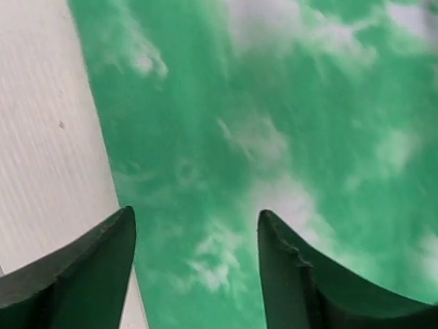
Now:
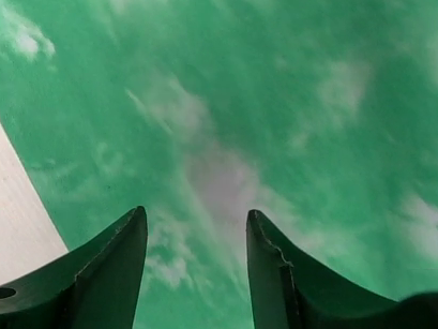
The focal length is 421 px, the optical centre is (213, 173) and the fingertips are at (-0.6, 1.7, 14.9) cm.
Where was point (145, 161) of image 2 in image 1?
[218, 179]
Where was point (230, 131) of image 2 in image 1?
[301, 166]
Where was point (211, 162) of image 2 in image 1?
[279, 188]
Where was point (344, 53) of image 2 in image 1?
[404, 125]
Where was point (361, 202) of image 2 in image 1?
[387, 235]
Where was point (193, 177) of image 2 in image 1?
[258, 198]
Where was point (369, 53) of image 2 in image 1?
[423, 129]
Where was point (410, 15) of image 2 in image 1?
out of view
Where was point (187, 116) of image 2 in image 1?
[271, 148]
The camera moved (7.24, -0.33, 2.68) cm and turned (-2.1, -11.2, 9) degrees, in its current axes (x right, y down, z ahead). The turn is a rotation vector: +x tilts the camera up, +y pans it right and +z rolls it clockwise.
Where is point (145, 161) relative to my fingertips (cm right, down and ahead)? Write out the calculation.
Match in image 1: (218, 179)
Lens distortion: small
With the camera's turn undone = (218, 179) rotated by (2.1, 11.2, -9) degrees = (301, 156)
Parallax in x = 301 - 145 = 156 px
Pixels from centre = 301 - 213 = 88 px
Depth = (focal length · move right - pixels from centre · move ahead) / parallax = (421 · 7.24 - 88 · 2.68) / 156 = (3048.04 - 235.84) / 156 = 2812.2 / 156 = 18.0 cm
Right of the camera = (x - centre x) · depth / focal length = (145 - 213) · 18.0 / 421 = -2.9 cm
Down from the camera = (y - centre y) · depth / focal length = (161 - 173) · 18.0 / 421 = -0.5 cm
From the fingertips = (right, down, depth) - fingertips = (-2.9, -0.5, 18.0) - (-0.6, 1.7, 14.9) = (-2.3, -2.2, 3.1) cm
If I closed now, would that point be between the fingertips? no
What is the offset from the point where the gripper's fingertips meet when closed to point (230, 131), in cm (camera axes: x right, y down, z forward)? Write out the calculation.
Match in image 1: (301, 166)
Lens distortion: small
With the camera's turn undone = (301, 166) rotated by (2.1, 11.2, -9) degrees = (388, 128)
Parallax in x = 388 - 230 = 158 px
Pixels from centre = 388 - 213 = 175 px
Depth = (focal length · move right - pixels from centre · move ahead) / parallax = (421 · 7.24 - 175 · 2.68) / 158 = (3048.04 - 469) / 158 = 2579.04 / 158 = 16.3 cm
Right of the camera = (x - centre x) · depth / focal length = (230 - 213) · 16.3 / 421 = 0.7 cm
Down from the camera = (y - centre y) · depth / focal length = (131 - 173) · 16.3 / 421 = -1.6 cm
From the fingertips = (right, down, depth) - fingertips = (0.7, -1.6, 16.3) - (-0.6, 1.7, 14.9) = (1.3, -3.3, 1.4) cm
If I closed now, would that point be between the fingertips? no
